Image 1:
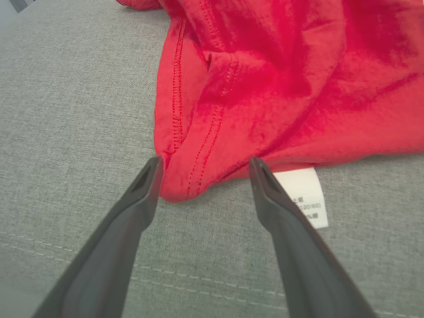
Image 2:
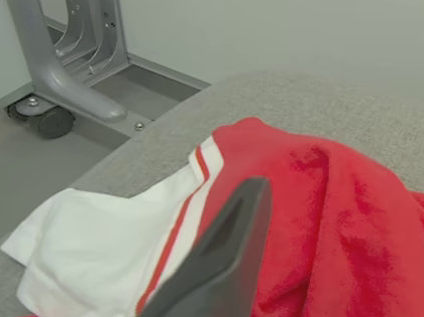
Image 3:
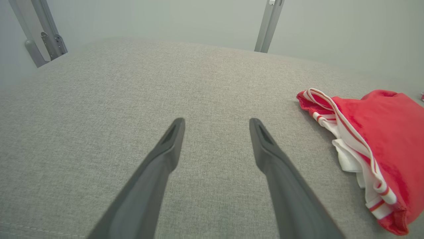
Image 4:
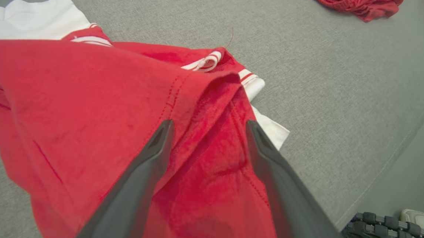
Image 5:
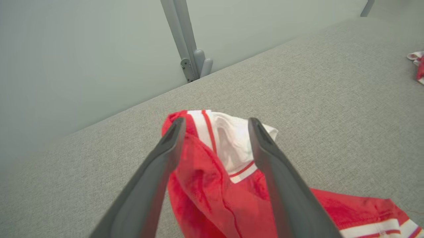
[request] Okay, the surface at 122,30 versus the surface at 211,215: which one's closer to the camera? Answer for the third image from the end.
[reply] surface at 211,215
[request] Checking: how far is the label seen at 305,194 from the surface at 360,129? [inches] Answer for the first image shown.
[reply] 1.9
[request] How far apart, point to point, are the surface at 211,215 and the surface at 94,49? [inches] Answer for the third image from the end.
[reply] 14.9
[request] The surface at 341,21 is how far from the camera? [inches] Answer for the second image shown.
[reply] 25.1
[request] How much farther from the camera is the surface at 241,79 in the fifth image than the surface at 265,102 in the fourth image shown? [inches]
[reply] 2.7
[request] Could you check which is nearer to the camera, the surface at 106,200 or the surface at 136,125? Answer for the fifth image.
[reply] surface at 106,200
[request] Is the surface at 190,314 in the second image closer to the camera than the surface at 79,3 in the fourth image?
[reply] yep
